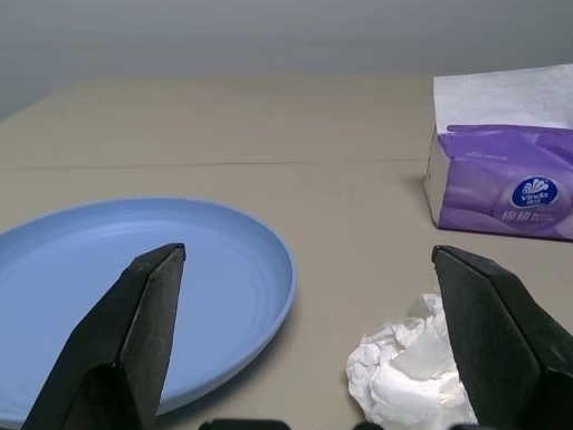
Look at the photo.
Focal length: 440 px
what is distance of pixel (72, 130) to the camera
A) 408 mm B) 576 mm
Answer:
B
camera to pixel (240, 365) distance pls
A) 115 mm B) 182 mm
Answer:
B
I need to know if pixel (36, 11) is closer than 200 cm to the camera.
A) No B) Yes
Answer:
B
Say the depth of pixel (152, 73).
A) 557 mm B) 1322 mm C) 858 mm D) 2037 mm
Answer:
B
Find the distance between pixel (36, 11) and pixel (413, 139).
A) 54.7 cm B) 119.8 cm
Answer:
B
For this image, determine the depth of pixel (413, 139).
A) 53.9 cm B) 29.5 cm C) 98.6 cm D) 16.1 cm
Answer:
A
